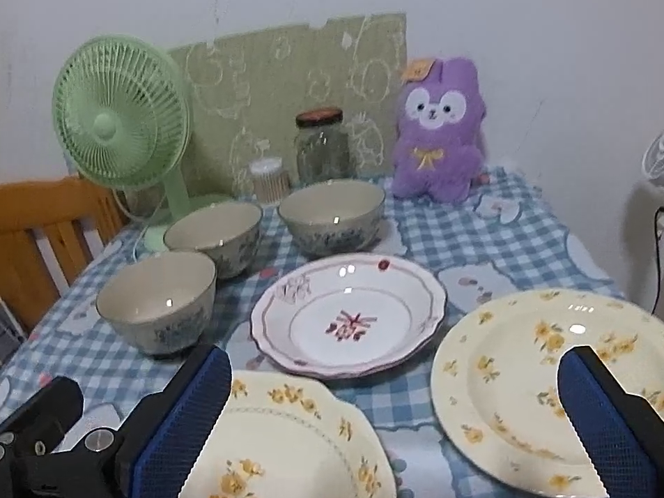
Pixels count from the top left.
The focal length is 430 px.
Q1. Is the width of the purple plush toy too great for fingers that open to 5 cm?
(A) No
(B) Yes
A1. (B) Yes

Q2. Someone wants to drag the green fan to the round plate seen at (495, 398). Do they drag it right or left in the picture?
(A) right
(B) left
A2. (A) right

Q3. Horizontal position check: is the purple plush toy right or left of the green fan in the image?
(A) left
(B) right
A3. (B) right

